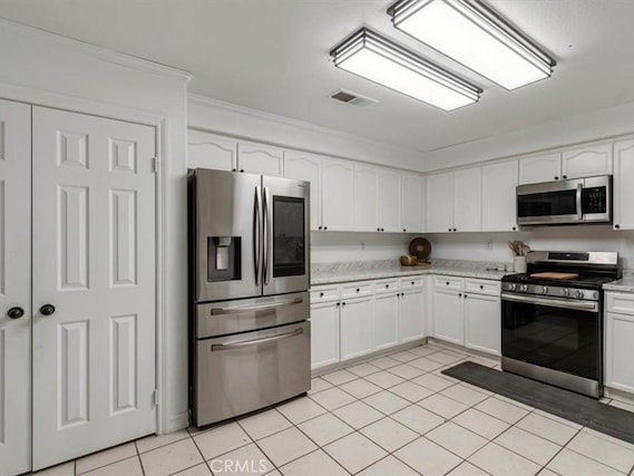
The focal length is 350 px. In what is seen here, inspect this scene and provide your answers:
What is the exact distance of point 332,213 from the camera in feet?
12.7

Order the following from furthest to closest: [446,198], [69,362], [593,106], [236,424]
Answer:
[446,198] → [593,106] → [236,424] → [69,362]

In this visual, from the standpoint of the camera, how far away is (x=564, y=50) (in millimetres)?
2106

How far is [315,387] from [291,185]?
182cm

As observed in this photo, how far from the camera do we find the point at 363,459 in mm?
2081

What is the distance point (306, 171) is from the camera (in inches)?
145

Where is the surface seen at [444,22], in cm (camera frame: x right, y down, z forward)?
(65, -111, 175)

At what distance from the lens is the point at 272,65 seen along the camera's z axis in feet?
7.85

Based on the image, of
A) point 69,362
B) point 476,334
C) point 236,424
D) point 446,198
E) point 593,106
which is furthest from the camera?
point 446,198

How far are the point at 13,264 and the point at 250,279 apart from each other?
136 cm

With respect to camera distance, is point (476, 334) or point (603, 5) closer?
point (603, 5)

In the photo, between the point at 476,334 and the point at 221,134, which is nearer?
the point at 221,134

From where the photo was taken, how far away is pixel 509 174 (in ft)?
12.8

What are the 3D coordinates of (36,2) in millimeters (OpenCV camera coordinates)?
(-1414, -1187, 1800)

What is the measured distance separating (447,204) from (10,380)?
4466 millimetres

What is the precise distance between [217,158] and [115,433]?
2.17 meters

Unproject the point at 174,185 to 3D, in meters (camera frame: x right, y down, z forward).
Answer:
(-1.00, -0.37, 2.48)

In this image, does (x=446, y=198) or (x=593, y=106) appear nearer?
(x=593, y=106)

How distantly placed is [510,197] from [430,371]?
2154 millimetres

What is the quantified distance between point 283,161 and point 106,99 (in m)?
1.61

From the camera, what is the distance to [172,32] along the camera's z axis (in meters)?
2.04

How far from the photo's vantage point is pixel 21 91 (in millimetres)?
2015

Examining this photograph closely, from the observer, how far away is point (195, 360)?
245 cm
